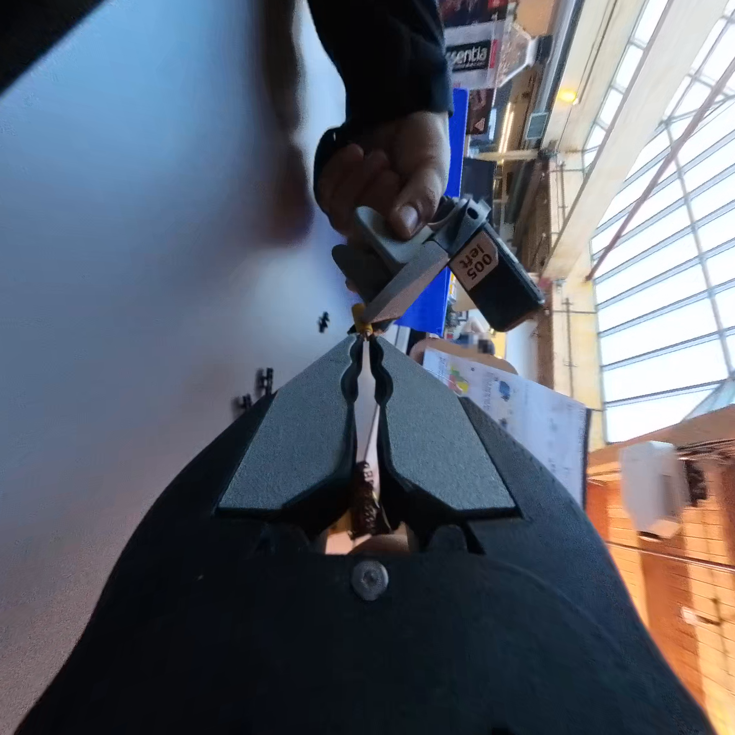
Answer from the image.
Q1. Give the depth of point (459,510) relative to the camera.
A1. roughly 64 mm

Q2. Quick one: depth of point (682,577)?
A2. roughly 3145 mm

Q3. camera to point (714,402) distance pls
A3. roughly 4276 mm

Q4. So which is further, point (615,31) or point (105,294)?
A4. point (615,31)

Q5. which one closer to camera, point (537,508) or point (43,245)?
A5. point (537,508)

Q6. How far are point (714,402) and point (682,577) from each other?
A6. roughly 2557 mm

